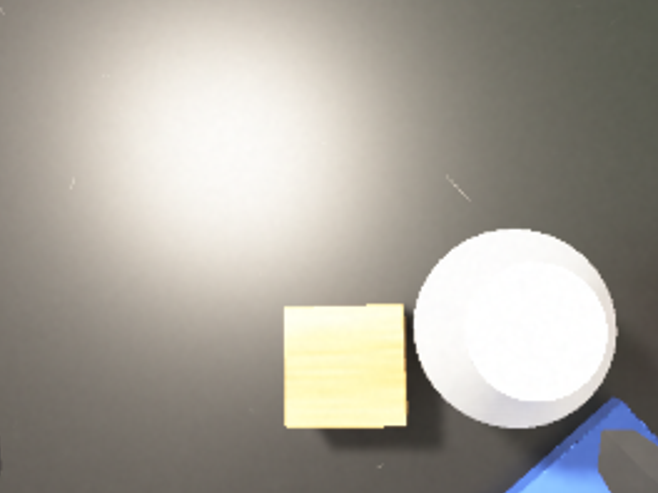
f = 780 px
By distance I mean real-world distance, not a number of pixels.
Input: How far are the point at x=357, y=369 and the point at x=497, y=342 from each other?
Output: 9.1 cm
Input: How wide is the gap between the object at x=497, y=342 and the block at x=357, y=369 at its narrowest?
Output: 0.4 cm
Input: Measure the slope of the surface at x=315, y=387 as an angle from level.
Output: 0 degrees
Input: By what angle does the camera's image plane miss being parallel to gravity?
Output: 82 degrees
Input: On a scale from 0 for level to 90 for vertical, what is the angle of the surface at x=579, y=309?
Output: 0 degrees
